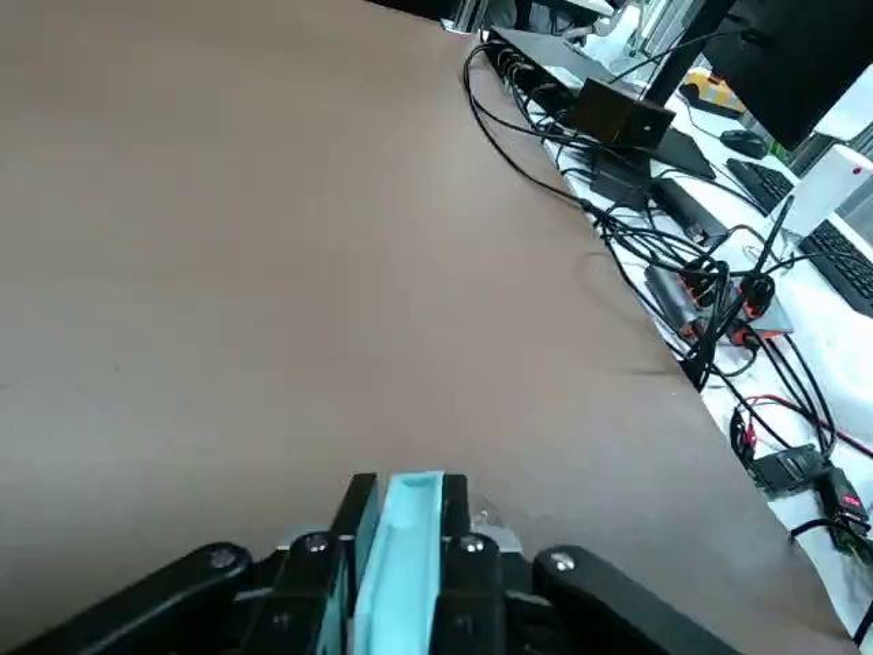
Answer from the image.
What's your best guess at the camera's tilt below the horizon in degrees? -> approx. 43 deg
